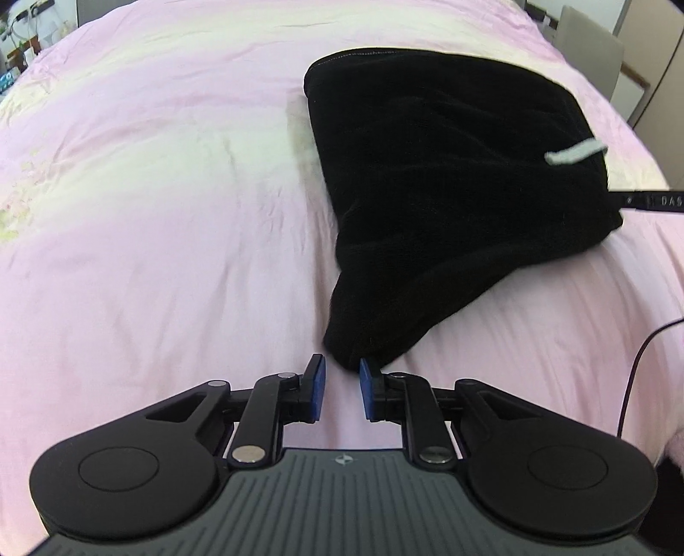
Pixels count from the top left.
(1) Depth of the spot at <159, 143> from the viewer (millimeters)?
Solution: 253 mm
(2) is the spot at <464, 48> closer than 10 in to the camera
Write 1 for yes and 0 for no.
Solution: 0
